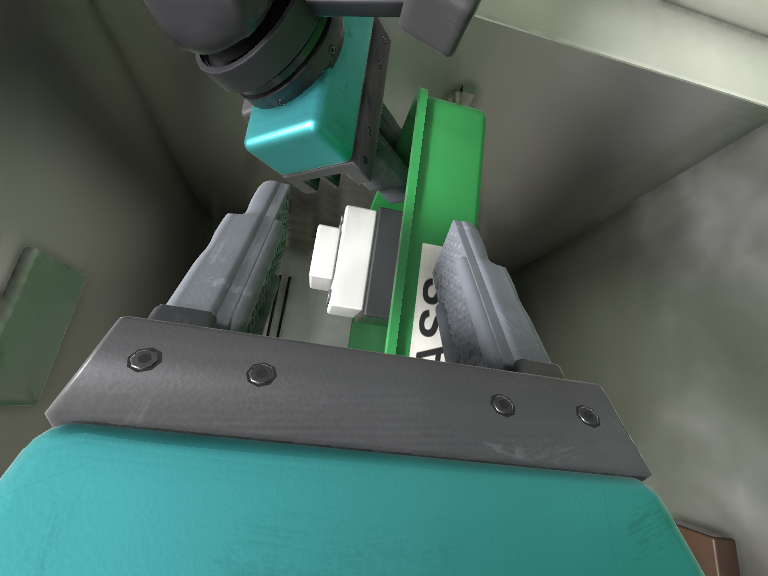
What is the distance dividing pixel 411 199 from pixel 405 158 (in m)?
0.09

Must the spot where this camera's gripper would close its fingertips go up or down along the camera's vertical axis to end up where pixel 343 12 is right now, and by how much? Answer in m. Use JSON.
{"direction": "up", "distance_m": 0.083}

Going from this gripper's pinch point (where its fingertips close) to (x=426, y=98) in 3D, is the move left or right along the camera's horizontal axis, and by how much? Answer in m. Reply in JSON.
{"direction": "right", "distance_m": 0.029}

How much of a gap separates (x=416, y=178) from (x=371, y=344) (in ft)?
0.64

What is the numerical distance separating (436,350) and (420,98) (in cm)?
12.7

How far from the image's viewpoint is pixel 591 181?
0.38m

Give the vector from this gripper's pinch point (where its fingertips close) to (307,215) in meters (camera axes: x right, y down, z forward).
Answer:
(-0.103, -0.081, 0.372)

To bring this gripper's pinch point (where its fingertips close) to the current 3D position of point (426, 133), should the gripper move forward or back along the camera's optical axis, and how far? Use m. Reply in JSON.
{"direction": "forward", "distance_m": 0.036}

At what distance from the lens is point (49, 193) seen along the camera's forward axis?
25.0 centimetres

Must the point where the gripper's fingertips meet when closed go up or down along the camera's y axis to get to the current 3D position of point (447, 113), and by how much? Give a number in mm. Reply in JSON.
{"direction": "up", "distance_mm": 69}

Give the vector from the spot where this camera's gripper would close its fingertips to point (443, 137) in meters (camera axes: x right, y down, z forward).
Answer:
(0.038, -0.055, 0.037)

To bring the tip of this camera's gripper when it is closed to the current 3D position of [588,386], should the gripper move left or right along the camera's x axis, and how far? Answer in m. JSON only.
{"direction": "right", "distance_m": 0.050}

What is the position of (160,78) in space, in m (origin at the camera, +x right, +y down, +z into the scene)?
(-0.193, -0.181, 0.315)

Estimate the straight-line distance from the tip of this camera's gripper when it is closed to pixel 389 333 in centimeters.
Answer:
4.5

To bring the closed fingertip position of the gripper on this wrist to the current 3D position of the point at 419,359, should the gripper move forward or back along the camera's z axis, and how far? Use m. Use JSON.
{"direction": "back", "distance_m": 0.081}

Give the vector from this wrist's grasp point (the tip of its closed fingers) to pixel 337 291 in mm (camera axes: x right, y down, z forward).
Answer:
(-23, 25, 81)

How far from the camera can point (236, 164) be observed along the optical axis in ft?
1.39

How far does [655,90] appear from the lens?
27.3 cm

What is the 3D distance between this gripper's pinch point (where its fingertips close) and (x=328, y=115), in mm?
60

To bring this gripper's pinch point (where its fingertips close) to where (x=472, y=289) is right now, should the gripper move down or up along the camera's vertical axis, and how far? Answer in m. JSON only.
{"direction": "down", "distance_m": 0.024}
